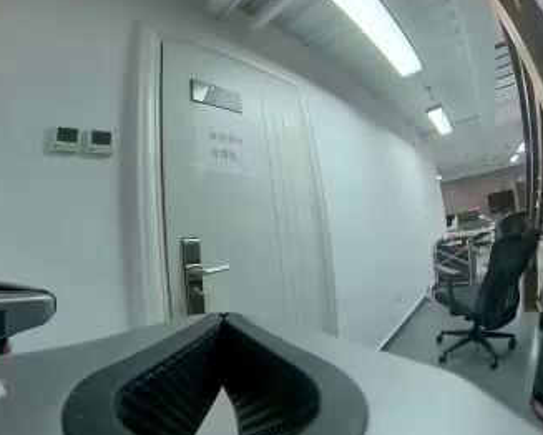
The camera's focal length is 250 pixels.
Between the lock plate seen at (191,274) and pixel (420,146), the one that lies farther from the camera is pixel (420,146).
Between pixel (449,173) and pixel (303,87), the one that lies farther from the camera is pixel (449,173).
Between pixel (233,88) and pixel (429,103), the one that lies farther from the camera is pixel (429,103).
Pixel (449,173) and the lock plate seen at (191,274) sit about 15 ft from each other.
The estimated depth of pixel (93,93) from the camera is 2 ft.
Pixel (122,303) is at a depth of 2 ft.
